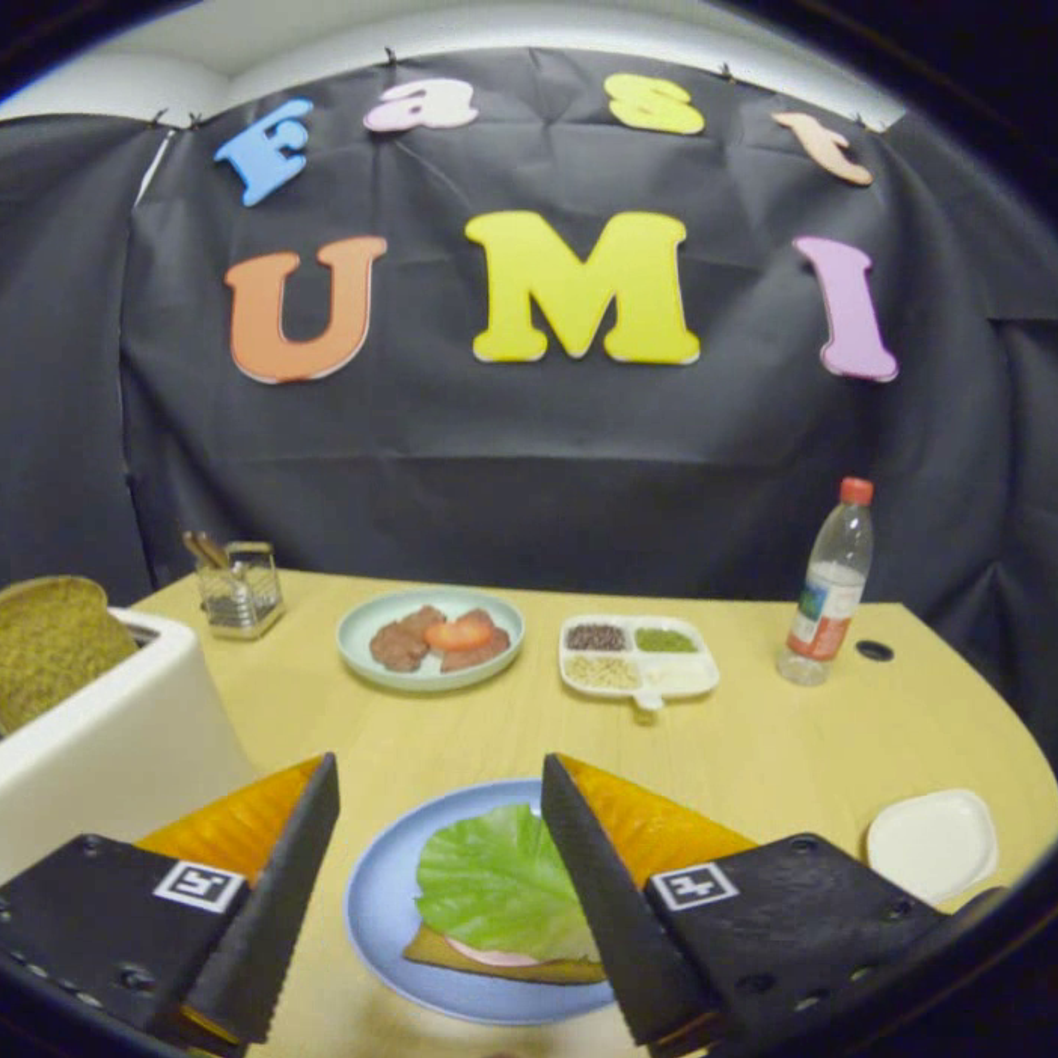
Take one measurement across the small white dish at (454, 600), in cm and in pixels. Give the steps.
Physical size: about 20.3 cm
Edge pixels: (338, 639), (522, 639)
Size in pixels = 522 - 338 = 184 px
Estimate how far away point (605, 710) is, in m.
0.40
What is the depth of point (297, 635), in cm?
57.0
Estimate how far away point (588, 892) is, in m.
0.08
